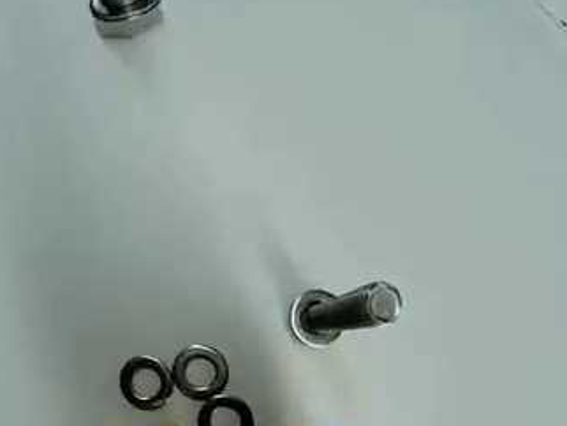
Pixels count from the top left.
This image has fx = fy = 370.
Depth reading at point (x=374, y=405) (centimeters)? 12.4 centimetres.
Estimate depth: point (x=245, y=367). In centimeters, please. 12.2 centimetres.
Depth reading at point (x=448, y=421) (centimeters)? 12.7 centimetres.
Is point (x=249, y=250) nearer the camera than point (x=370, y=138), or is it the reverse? Point (x=249, y=250).
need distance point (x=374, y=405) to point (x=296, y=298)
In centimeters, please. 5.2 centimetres.
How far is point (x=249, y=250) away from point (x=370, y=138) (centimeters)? 7.6 centimetres.
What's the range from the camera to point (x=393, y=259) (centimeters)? 14.5 centimetres.
